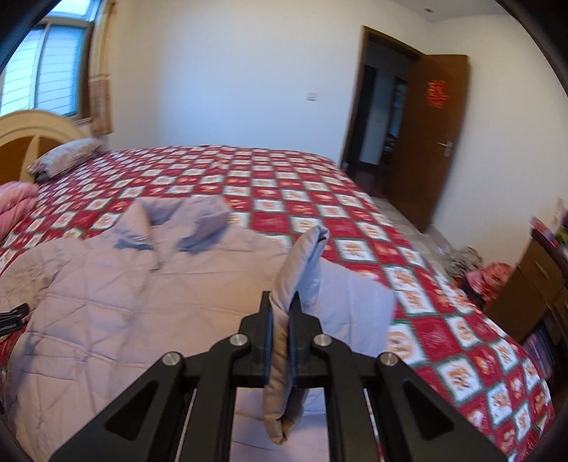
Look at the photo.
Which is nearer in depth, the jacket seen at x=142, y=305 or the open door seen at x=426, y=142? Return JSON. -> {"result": "jacket"}
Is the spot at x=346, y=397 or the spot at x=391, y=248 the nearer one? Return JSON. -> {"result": "spot at x=346, y=397"}
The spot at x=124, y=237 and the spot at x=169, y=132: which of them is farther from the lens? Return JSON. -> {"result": "spot at x=169, y=132"}
